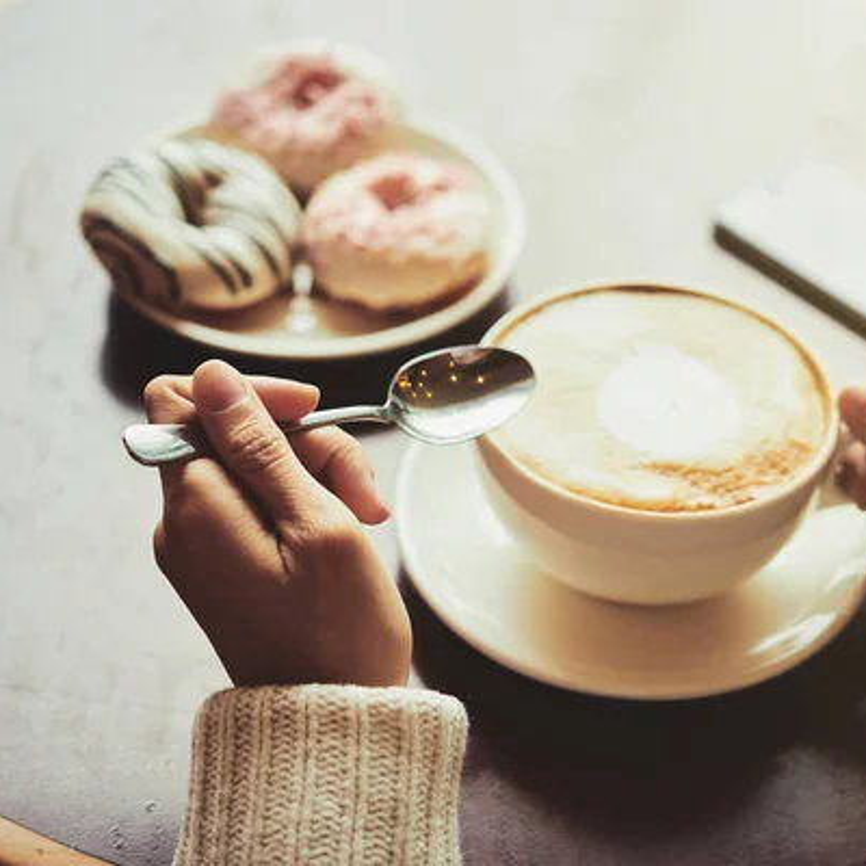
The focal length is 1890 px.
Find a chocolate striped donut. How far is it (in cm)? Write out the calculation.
Location: (193, 226)
Endpoints: (83, 208), (293, 241)
Span in the image = √((293 - 83)² + (241 - 208)²) = 213 px
Physical span ≈ 7.8 cm
Distance = focal length × physical span / span in the image = 1890 × 7.8 / 213 = 69.2 cm
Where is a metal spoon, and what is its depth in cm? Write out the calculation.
Location: (410, 403)
Endpoints: (124, 447), (531, 382)
Span in the image = √((531 - 124)² + (447 - 382)²) = 412 px
Physical span ≈ 13.1 cm
Distance = focal length × physical span / span in the image = 1890 × 13.1 / 412 = 60.1 cm
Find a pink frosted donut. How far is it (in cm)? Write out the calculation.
Location: (310, 109)
Endpoints: (211, 117), (399, 102)
Span in the image = √((399 - 211)² + (117 - 102)²) = 189 px
Physical span ≈ 7.6 cm
Distance = focal length × physical span / span in the image = 1890 × 7.6 / 189 = 76.0 cm
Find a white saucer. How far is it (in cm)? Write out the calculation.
Location: (620, 631)
Endpoints: (403, 561), (836, 631)
Span in the image = √((836 - 403)² + (631 - 561)²) = 439 px
Physical span ≈ 13.8 cm
Distance = focal length × physical span / span in the image = 1890 × 13.8 / 439 = 59.4 cm
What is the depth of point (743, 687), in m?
0.573
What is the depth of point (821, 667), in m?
0.590
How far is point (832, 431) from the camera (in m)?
0.588
